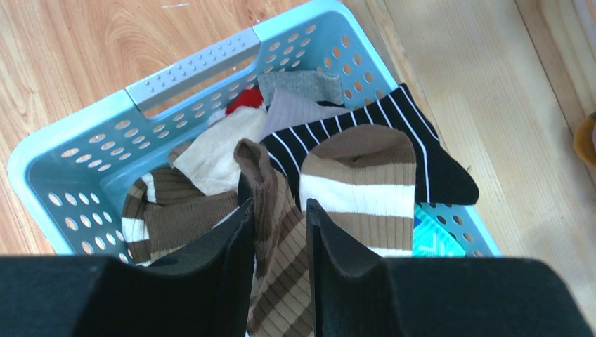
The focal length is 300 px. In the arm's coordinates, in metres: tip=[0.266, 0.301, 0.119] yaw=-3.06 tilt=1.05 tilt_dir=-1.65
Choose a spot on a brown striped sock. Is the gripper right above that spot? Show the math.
Brown striped sock: pixel (280, 267)
Spot straight below the gripper: (277, 206)
Error right in the image ~ 0.005 m
Error up in the image ~ -0.035 m
Image right, in the arm's axes = (cos(yaw), sin(yaw)) = (cos(-3.06), sin(-3.06)) = (-0.997, -0.082)
Image up, in the arm's axes = (-sin(yaw), cos(yaw)) = (0.082, -0.997)
Move = error right * image right + error up * image up = 0.005 * (-0.997, -0.082) + (-0.035) * (0.082, -0.997) = (-0.008, 0.034) m
Target = tip + move = (0.266, 0.301) + (-0.008, 0.034) = (0.258, 0.335) m
Length of the move = sqrt((-0.008)**2 + 0.034**2) = 0.035 m
Lined up (within 0.02 m)? 0.035 >= 0.02, so no
